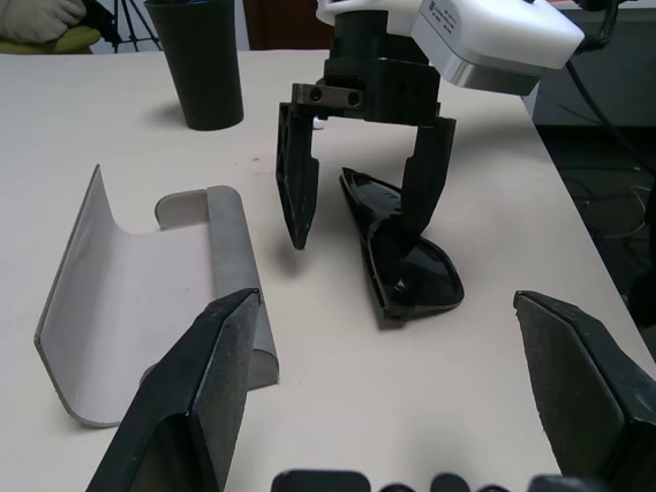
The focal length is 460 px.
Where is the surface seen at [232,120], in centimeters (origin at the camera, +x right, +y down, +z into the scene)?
(-9.7, -12.9, 46.8)

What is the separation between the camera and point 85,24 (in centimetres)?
165.1

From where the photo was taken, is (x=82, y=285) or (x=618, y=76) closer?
(x=82, y=285)

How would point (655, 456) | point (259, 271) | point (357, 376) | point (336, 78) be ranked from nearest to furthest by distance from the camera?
point (655, 456), point (357, 376), point (336, 78), point (259, 271)

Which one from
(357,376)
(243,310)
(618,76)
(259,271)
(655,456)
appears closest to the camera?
(655,456)

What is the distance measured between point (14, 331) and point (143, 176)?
0.583ft

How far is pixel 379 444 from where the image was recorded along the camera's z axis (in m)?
0.17

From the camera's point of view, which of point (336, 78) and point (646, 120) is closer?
point (336, 78)

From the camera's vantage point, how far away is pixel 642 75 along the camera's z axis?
1.76 metres

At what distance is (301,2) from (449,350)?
1.22 metres

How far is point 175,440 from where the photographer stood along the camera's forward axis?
0.247ft

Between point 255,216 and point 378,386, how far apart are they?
0.549ft

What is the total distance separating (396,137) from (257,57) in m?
0.40

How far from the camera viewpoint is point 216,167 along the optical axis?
1.286 feet

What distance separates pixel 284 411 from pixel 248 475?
29 millimetres

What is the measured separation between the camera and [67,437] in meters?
0.19

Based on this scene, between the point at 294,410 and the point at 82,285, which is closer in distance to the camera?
the point at 294,410

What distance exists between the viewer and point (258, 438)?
180 mm

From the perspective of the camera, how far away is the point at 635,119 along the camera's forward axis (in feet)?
6.14

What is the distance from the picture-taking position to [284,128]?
229 millimetres

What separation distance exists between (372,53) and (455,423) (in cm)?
17.2

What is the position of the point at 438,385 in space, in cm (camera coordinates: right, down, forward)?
(4.8, 6.1, 19.3)

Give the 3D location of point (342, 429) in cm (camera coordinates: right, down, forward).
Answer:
(0.6, 7.4, 18.0)
